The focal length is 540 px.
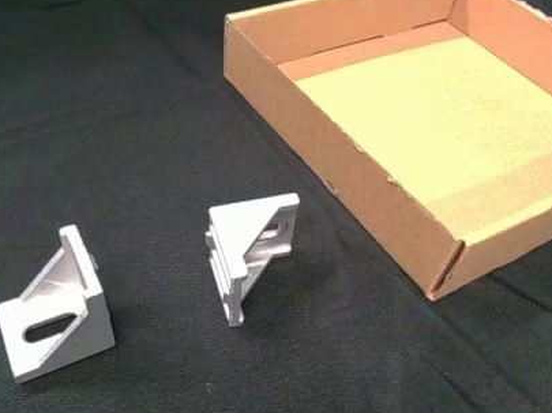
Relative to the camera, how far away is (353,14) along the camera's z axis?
380 millimetres

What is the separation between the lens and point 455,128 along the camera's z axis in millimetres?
343

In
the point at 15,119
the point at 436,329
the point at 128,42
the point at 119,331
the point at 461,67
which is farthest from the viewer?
the point at 461,67

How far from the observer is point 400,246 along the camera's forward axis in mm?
256

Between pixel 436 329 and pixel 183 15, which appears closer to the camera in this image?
pixel 436 329

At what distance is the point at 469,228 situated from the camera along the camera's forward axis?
0.928 feet

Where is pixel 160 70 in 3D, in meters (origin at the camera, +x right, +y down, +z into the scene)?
(-0.075, -0.088, 0.351)

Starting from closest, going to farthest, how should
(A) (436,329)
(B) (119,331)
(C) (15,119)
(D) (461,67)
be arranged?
1. (B) (119,331)
2. (A) (436,329)
3. (C) (15,119)
4. (D) (461,67)

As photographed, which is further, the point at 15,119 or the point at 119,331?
the point at 15,119

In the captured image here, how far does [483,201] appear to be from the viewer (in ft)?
0.983

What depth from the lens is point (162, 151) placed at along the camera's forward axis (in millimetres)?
298

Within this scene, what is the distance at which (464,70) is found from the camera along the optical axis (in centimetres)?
39.3

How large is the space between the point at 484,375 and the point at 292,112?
0.162m

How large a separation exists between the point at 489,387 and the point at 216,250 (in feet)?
0.421

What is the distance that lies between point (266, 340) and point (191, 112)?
0.518ft

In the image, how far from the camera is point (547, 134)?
0.353 metres

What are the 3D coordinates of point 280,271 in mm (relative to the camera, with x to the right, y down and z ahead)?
(2, 31, 251)

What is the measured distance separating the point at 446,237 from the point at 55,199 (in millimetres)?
186

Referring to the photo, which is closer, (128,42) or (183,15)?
(128,42)

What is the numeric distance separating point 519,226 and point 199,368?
151 millimetres

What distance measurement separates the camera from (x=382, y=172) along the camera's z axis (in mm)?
249

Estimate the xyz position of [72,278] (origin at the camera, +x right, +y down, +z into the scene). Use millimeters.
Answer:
(-83, 29, 213)

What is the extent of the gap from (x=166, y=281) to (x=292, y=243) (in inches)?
2.52
